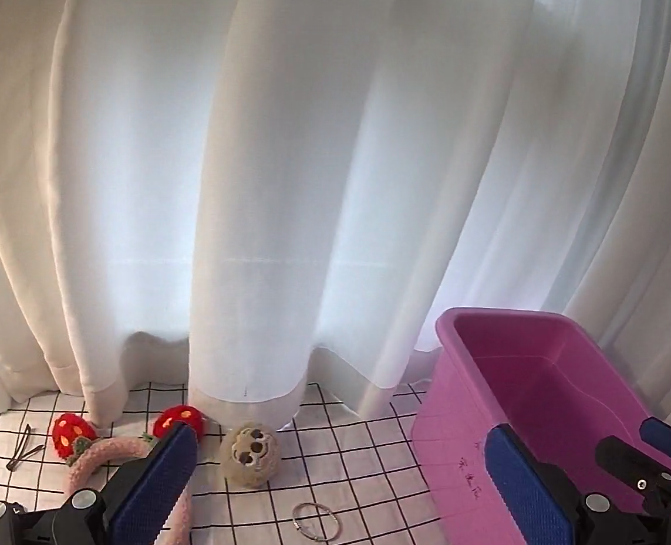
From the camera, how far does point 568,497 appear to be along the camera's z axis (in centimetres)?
6.0

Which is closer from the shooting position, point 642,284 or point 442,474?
point 442,474

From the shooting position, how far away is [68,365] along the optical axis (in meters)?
0.332

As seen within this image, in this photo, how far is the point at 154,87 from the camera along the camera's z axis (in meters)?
0.247

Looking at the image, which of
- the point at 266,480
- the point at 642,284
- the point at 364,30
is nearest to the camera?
the point at 364,30

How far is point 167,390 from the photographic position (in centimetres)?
41.9

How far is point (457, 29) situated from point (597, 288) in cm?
36.6

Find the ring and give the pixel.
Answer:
(317, 522)

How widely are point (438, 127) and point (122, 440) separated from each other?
1.447ft

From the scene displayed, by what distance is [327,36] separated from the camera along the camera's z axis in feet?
0.680

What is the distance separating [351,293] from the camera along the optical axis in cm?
40.5

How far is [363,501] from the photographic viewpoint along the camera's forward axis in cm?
34.2

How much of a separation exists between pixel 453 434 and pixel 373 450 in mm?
125

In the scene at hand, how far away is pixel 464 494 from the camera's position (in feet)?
0.943

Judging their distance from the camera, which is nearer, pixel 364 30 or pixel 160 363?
pixel 364 30

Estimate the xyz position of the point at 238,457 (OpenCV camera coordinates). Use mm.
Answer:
(-101, 187, 325)

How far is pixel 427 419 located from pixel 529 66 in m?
0.417

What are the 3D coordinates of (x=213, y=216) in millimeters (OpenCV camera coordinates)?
(-88, -42, 253)
